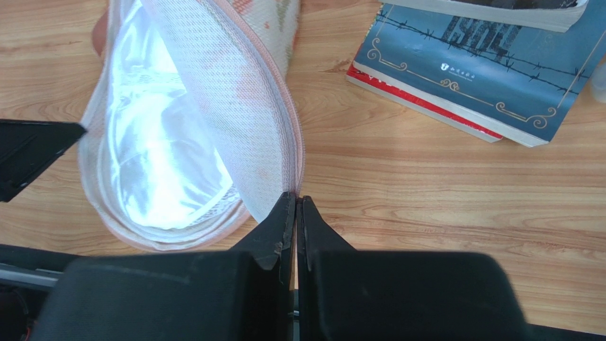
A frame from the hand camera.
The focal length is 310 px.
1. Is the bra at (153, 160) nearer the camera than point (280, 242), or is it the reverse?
point (280, 242)
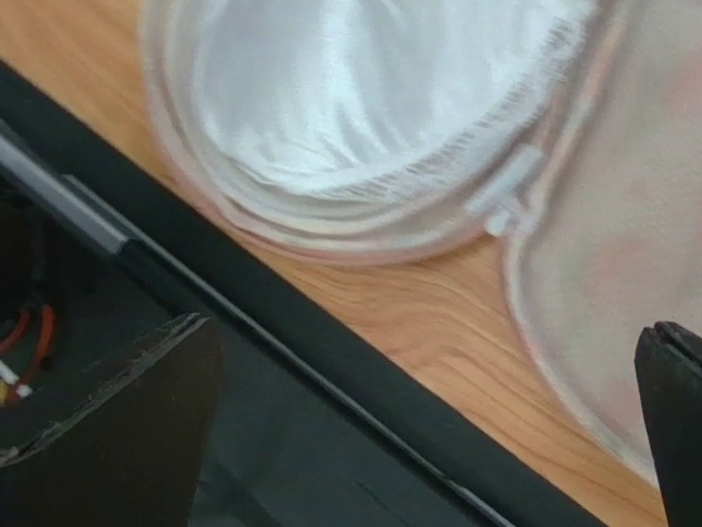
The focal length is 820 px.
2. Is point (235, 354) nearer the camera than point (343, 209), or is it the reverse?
point (343, 209)
